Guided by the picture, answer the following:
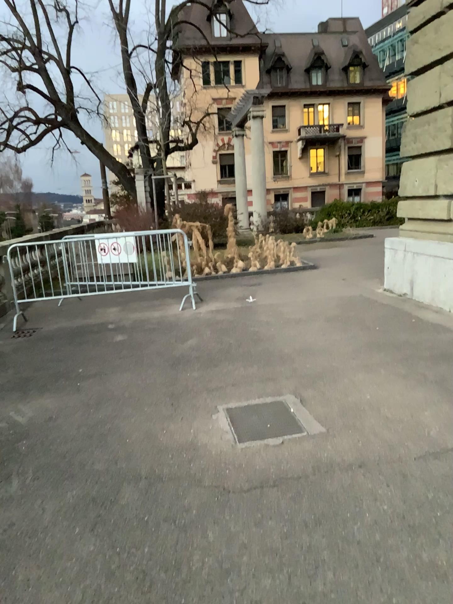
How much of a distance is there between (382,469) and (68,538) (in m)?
1.57

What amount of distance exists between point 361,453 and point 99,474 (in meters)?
1.47

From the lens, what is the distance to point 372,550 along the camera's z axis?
6.64ft

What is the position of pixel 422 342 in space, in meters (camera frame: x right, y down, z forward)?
(1.81, 0.43, 4.62)

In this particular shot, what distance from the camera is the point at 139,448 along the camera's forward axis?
10.1 feet

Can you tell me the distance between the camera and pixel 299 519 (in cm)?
225

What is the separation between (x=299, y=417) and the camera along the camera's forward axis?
329cm

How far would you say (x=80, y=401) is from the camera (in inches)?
155

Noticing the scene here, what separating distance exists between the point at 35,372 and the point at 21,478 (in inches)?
80.7

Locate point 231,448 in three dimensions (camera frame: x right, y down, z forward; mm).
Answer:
(34, 906, 2967)

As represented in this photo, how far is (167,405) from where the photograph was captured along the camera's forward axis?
370cm

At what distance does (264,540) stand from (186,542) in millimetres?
336

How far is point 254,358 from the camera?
4613 mm

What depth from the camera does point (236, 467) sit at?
9.03 feet

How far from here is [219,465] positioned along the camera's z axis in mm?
2793

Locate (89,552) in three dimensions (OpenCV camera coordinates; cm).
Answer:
(-59, 111, 217)

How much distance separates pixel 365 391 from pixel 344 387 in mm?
181
